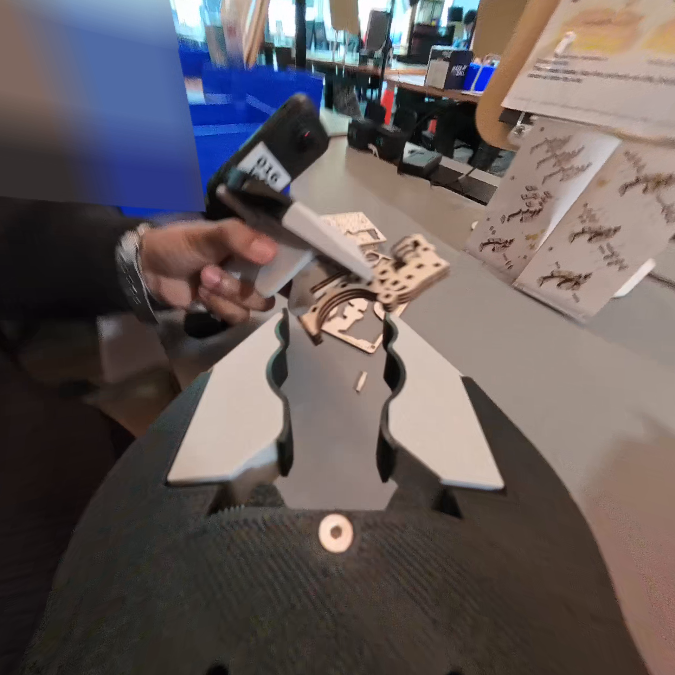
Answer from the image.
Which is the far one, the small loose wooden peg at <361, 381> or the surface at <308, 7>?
surface at <308, 7>

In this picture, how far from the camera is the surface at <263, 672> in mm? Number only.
37

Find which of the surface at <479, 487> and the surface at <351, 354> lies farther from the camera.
surface at <351, 354>

